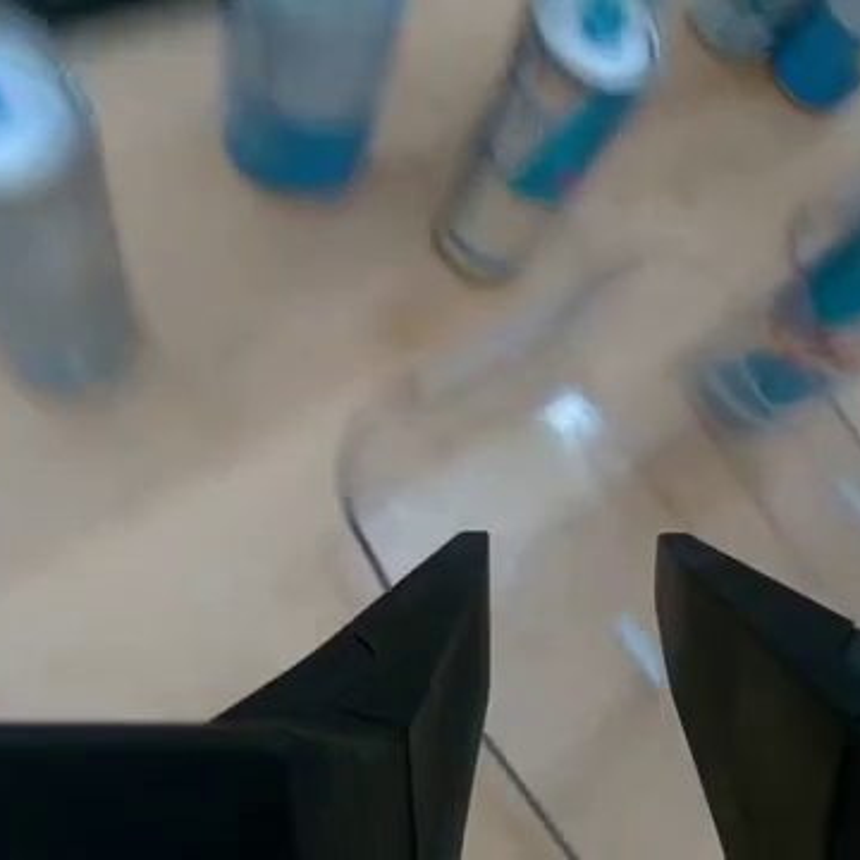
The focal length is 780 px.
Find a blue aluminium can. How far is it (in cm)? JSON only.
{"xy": [306, 46], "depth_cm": 27.2}
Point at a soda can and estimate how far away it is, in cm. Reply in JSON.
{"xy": [584, 68], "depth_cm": 25.9}
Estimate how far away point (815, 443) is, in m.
0.416
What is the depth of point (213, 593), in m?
0.292
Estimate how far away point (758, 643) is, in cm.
7.2
